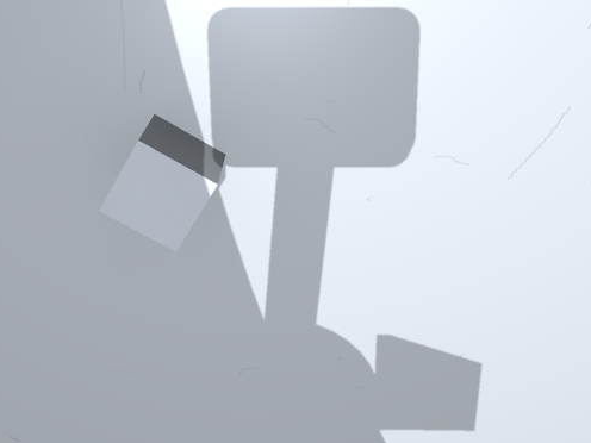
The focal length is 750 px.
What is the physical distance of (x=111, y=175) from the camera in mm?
255

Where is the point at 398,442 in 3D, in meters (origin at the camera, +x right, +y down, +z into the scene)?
(0.041, 0.088, 0.303)

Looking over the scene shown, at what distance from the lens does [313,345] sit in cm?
28.4

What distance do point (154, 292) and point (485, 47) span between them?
143mm

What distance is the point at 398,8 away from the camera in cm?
23.1

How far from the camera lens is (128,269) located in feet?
0.888

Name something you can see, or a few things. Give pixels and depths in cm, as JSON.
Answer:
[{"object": "block", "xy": [165, 183], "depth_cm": 22.7}]

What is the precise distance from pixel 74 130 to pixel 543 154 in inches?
6.18

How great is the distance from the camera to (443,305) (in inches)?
10.88

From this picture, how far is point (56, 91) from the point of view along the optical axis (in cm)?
24.3

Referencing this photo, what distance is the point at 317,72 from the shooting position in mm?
240

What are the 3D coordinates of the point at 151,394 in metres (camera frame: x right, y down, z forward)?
(-0.056, 0.067, 0.294)

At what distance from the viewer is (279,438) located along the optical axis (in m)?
0.303
